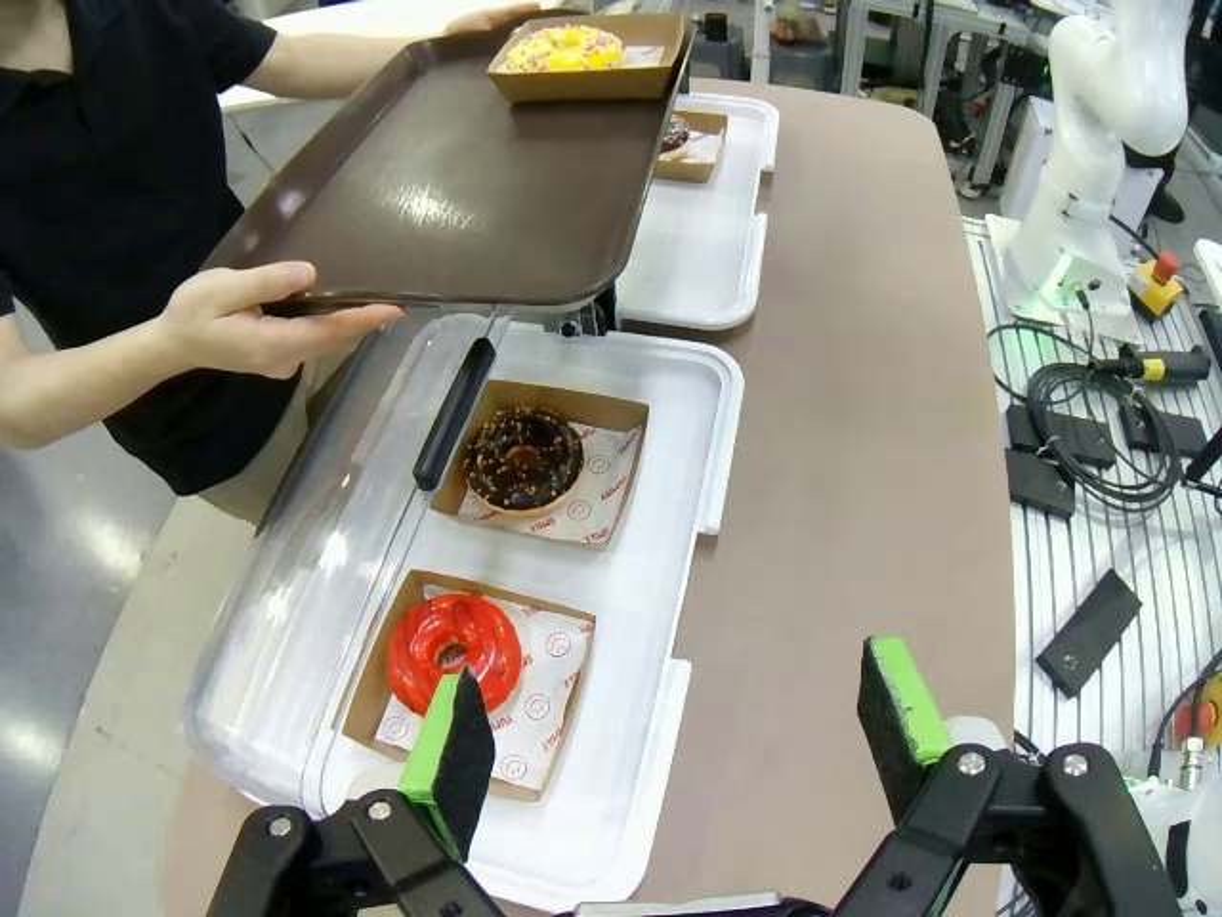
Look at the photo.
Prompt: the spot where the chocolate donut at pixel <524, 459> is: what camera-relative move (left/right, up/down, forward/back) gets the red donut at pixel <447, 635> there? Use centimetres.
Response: Right 4.3 centimetres; up 12.0 centimetres; forward 8.2 centimetres.

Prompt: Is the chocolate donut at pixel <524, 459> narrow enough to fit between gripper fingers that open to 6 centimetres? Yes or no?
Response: No.

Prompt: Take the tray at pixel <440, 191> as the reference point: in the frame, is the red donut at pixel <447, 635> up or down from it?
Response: Down.

